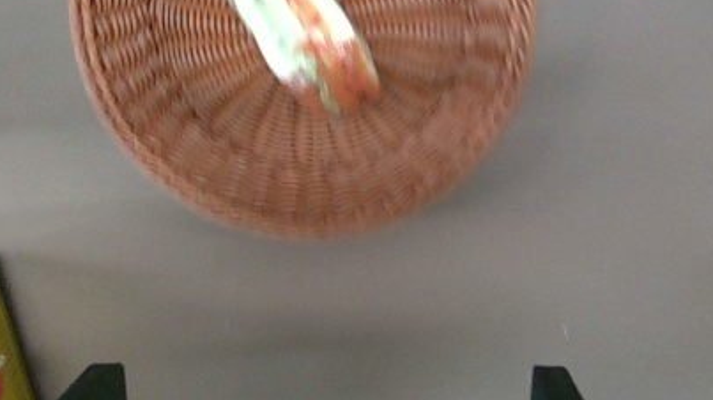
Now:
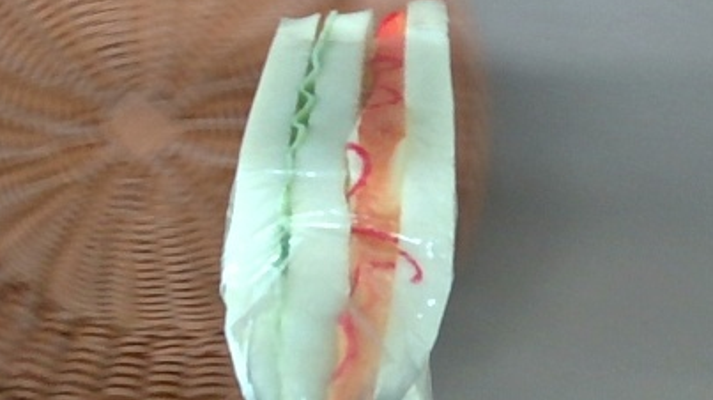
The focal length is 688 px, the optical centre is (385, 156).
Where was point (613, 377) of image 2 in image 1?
[645, 148]
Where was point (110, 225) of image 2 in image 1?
[292, 95]
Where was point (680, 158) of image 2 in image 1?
out of view
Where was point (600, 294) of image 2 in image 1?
[627, 89]
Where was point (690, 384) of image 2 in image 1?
[699, 144]
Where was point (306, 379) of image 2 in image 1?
moved
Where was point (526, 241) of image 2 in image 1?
[571, 60]
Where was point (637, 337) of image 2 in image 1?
[657, 115]
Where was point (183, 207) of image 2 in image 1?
hidden
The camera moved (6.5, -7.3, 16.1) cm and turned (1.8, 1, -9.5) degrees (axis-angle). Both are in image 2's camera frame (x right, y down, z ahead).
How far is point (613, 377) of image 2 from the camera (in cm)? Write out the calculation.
Match in image 1: (645, 148)
Lens distortion: small
Corrected for the turn = (645, 148) rotated by (-1.8, -1, 9.5) degrees = (628, 211)
Parallax in y = 211 - 377 = -166 px
Pixels from centre = 211 - 156 = 55 px
Depth = (focal length · move down - pixels from centre · move ahead) / parallax = (688 · (-7.3) - 55 · 16.1) / (-166) = (-5022.4 - 885.5) / (-166) = -5907.9 / (-166) = 35.6 cm
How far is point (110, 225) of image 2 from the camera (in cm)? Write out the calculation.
Match in image 1: (292, 95)
Lens distortion: small
Corrected for the turn = (292, 95) rotated by (-1.8, -1, 9.5) degrees = (290, 101)
Parallax in x = 290 - 110 = 180 px
Pixels from centre = 290 - 385 = -95 px
Depth = (focal length · move right - pixels from centre · move ahead) / parallax = (688 · 6.5 - (-95) · 16.1) / 180 = (4472 - (-1529.5)) / 180 = 6001.5 / 180 = 33.3 cm
